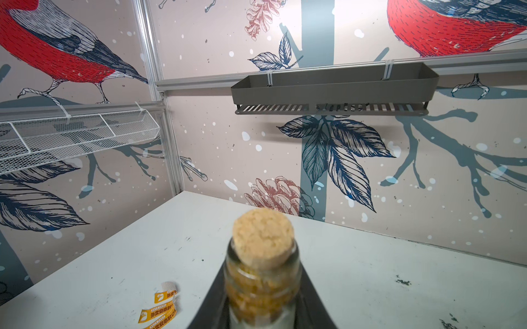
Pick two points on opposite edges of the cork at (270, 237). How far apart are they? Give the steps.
Real span: about 2.2 cm
Edges: (232, 241), (294, 236)
Apparent span = sqrt((294 - 232)^2 + (241 - 236)^2) = 62 px
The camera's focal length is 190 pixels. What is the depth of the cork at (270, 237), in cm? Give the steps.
Depth = focal length * real span / apparent span = 190 * 2.2 / 62 = 6.7 cm
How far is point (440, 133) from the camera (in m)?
0.44
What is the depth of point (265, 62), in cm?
55.8
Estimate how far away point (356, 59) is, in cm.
46.8
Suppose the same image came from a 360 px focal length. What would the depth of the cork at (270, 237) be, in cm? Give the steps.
Depth = focal length * real span / apparent span = 360 * 2.2 / 62 = 12.8 cm
